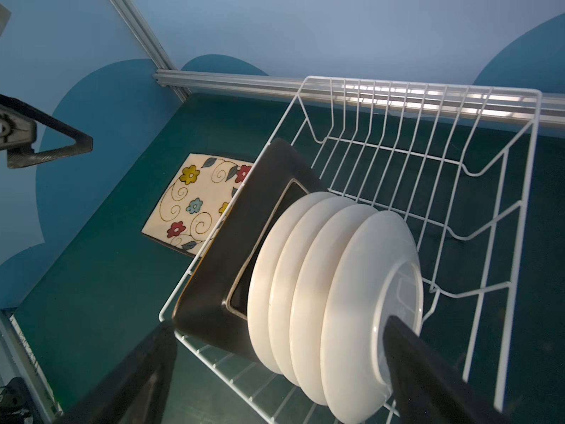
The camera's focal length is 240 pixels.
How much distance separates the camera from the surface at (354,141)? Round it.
48 cm
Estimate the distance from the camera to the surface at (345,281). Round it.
21 cm
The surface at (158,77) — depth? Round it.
70 cm
